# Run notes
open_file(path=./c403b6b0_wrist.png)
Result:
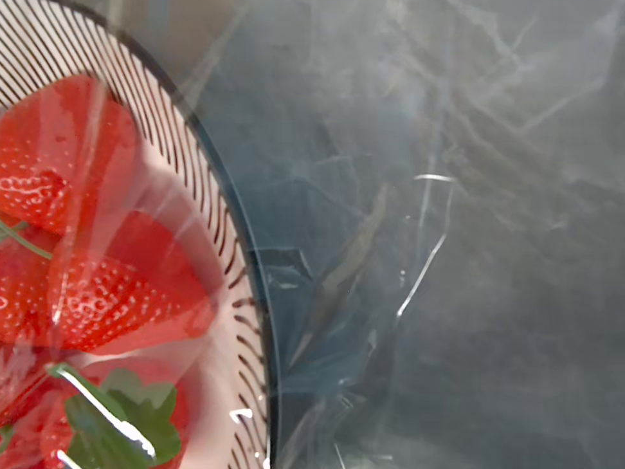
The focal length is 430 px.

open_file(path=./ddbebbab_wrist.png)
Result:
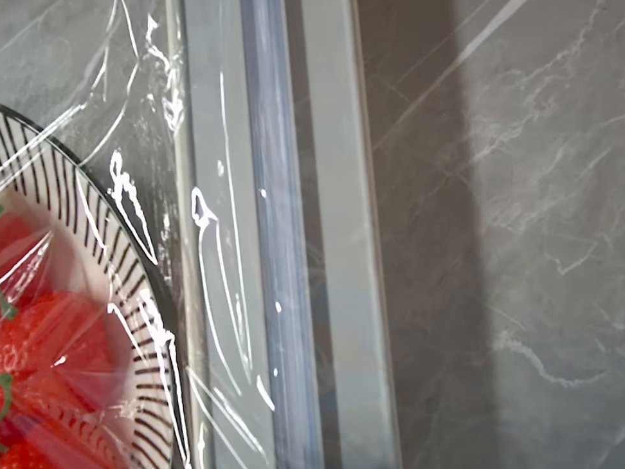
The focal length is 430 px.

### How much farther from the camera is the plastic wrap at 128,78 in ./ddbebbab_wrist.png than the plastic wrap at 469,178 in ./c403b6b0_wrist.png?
6.7 centimetres

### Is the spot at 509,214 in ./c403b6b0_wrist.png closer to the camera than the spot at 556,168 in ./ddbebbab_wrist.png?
Yes

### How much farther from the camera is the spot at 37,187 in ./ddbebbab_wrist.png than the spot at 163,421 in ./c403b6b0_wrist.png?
3.4 centimetres

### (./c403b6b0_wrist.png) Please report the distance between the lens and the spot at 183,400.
12.0 centimetres

